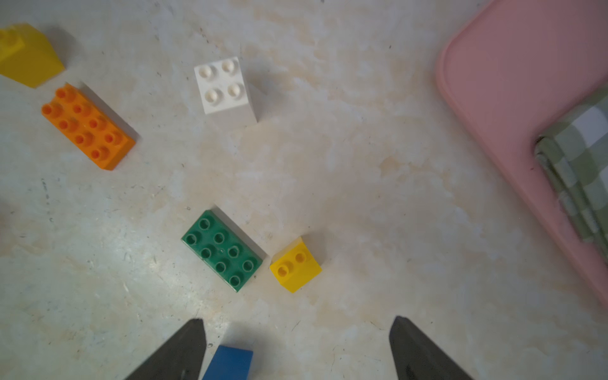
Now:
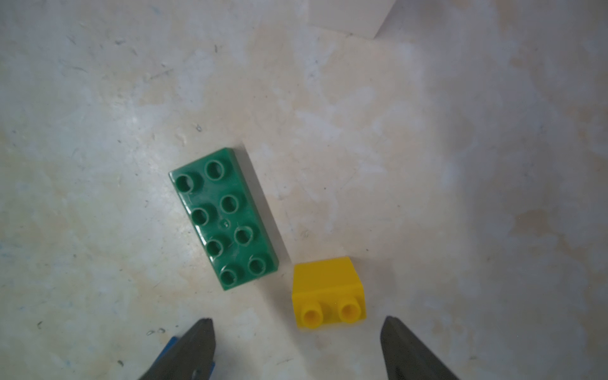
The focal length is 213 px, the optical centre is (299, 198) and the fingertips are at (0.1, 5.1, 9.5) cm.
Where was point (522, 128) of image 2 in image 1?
[353, 123]
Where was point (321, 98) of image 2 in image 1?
[245, 162]
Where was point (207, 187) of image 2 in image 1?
[204, 235]
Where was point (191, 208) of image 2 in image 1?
[199, 251]
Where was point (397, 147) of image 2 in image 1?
[295, 164]
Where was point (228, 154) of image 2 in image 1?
[208, 213]
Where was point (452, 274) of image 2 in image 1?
[364, 215]
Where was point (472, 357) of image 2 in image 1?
[408, 259]
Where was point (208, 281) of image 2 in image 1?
[226, 294]
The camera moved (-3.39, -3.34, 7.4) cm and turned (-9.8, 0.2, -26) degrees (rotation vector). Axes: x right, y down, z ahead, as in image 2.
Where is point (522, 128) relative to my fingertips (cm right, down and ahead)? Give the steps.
Same point in image 1: (353, 123)
Lens distortion: small
With the camera's turn undone = (353, 123) rotated by (9.8, -0.2, 26) degrees = (393, 115)
Shift in x = 393 - 522 = -129 px
Pixels from centre = 393 - 299 = 94 px
Depth = (focal length × move right - pixels from centre × move ahead) / shift = (213 × (-3.39) - 94 × 7.4) / (-129) = (-722.07 - 695.6) / (-129) = -1417.67 / (-129) = 11.0 cm
Right of the camera ≈ 11.5 cm
Down from the camera ≈ -3.4 cm
Offset = (right, down, depth) - fingertips = (11.5, -3.4, 11.0) - (0.1, 5.1, 9.5) = (11.4, -8.5, 1.5) cm
Would closing now pinch that exact spot? no
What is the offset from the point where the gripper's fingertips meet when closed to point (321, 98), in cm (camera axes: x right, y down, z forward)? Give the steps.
Same point in image 1: (245, 162)
Lens distortion: small
With the camera's turn undone = (245, 162) rotated by (9.8, -0.2, 26) degrees = (272, 102)
Shift in x = 272 - 321 = -49 px
Pixels from centre = 272 - 299 = -27 px
Depth = (focal length × move right - pixels from centre × move ahead) / shift = (213 × (-3.39) - (-27) × 7.4) / (-49) = (-722.07 - (-199.8)) / (-49) = -522.27 / (-49) = 10.7 cm
Right of the camera ≈ 1.1 cm
Down from the camera ≈ -4.7 cm
Offset = (right, down, depth) - fingertips = (1.1, -4.7, 10.7) - (0.1, 5.1, 9.5) = (1.0, -9.8, 1.2) cm
Would closing now pinch that exact spot? no
